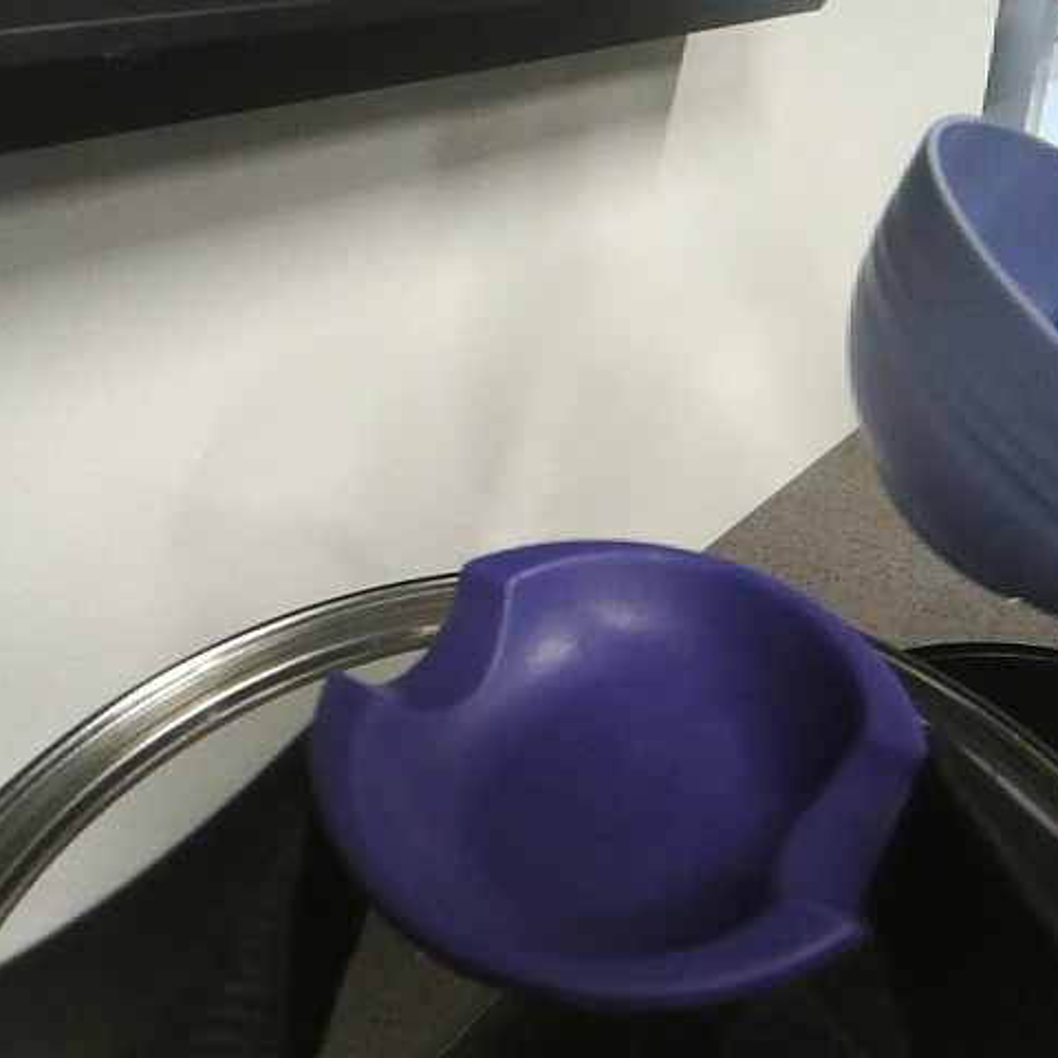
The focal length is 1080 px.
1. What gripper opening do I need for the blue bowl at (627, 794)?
About 2.2 in, judging by the image.
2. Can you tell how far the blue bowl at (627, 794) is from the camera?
That's 4.4 in.
